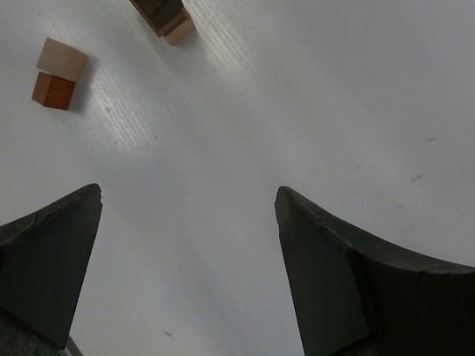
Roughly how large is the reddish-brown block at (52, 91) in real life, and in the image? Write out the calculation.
True size ≈ 3.6 cm
Opposite edges: (34, 86), (71, 97)
Size in pixels = √((71 − 34)² + (97 − 86)²) = 39 px
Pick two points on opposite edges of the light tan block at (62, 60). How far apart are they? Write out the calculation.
True size ≈ 2.9 cm
Opposite edges: (56, 75), (68, 46)
Size in pixels = √((68 − 56)² + (75 − 46)²) = 31 px
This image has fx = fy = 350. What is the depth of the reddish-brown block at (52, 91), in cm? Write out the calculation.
Distance from the camera = focal length × true size / size in pixels = 350 × 3.6 / 39 = 32.3 cm
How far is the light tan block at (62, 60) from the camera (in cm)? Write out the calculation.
Distance from the camera = focal length × true size / size in pixels = 350 × 2.9 / 31 = 32.7 cm
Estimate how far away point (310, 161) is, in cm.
31.9
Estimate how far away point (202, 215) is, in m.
0.33
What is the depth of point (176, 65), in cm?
33.4
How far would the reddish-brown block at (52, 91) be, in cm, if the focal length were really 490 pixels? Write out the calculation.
Distance from the camera = focal length × true size / size in pixels = 490 × 3.6 / 39 = 45.2 cm
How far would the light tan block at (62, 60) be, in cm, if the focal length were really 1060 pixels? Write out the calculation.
Distance from the camera = focal length × true size / size in pixels = 1060 × 2.9 / 31 = 99.2 cm
